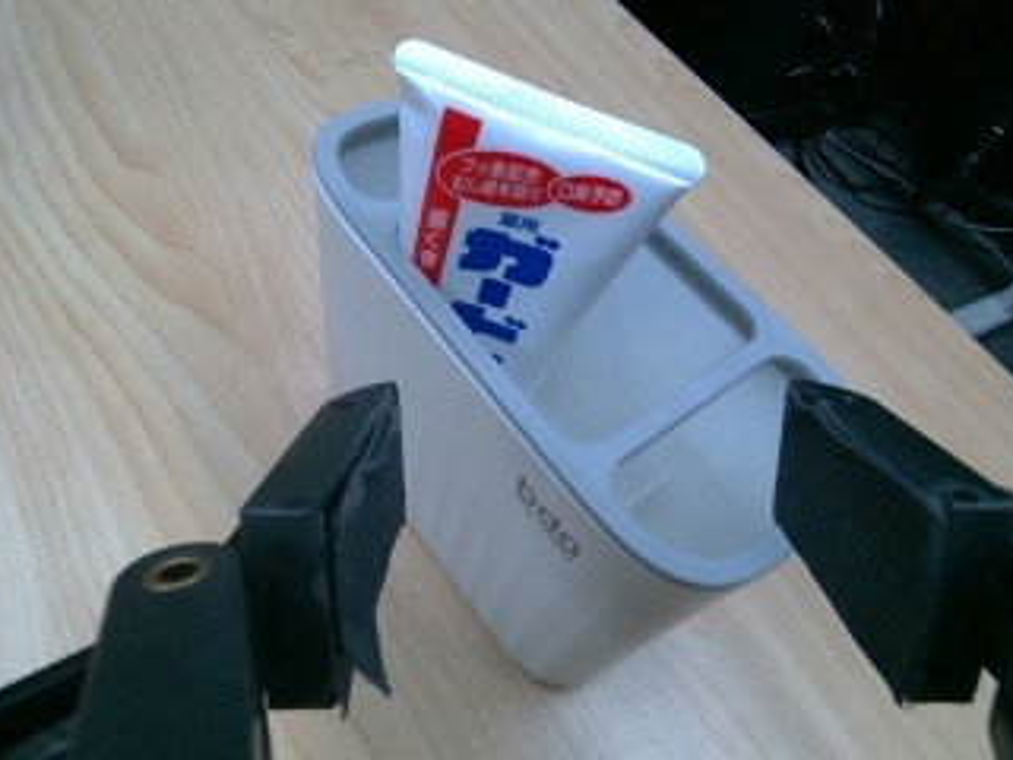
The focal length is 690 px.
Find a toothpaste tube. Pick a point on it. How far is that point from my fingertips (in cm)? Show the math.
Where the fingertips would meet: at (588, 419), depth ≈ 11.2 cm
Toothpaste tube: at (542, 185), depth ≈ 12.4 cm
Forward = object depth − fingertip depth = 12.4 − 11.2 = 1.2 cm
Right of the fingertips ≈ -0.7 cm
Down from the fingertips ≈ -4.1 cm
Total distance = √(forward² + right² + down²) = √(1.2² + (-0.7)² + (-4.1)²) = 4.3 cm
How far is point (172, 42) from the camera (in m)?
0.362
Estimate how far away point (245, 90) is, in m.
0.354
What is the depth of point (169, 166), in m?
0.312
